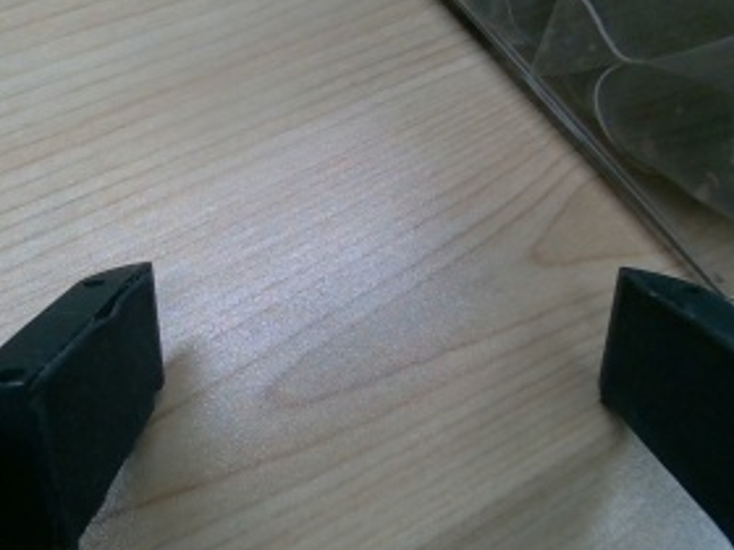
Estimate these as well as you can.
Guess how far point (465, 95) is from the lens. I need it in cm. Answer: roughly 17.5 centimetres
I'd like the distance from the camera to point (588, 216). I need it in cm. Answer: roughly 16.2 centimetres
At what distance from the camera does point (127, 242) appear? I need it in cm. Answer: roughly 14.3 centimetres
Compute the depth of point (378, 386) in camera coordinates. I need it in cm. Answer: roughly 13.6 centimetres
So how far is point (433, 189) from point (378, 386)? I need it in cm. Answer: roughly 5.8 centimetres
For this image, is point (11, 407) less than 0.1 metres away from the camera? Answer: yep
